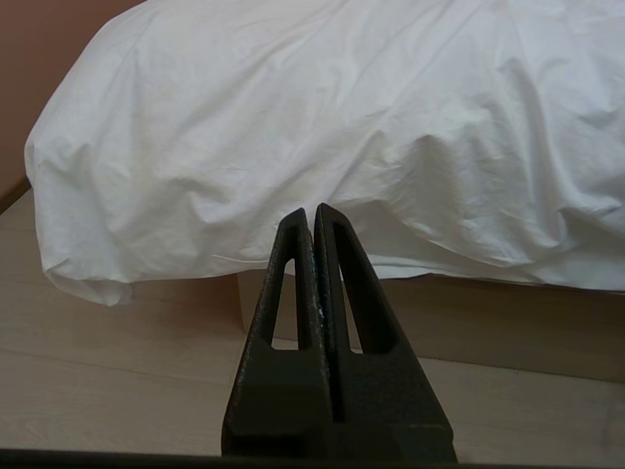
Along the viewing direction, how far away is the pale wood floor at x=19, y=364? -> Somewhere near 0.851 m.
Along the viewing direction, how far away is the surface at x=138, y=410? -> Somewhere near 0.787 m.
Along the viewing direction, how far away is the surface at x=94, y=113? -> Somewhere near 0.523 m.
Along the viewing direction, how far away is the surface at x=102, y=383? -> Somewhere near 0.824 m.
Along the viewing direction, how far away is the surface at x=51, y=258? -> Somewhere near 0.522 m.
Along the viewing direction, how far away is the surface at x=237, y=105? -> Somewhere near 0.522 m.
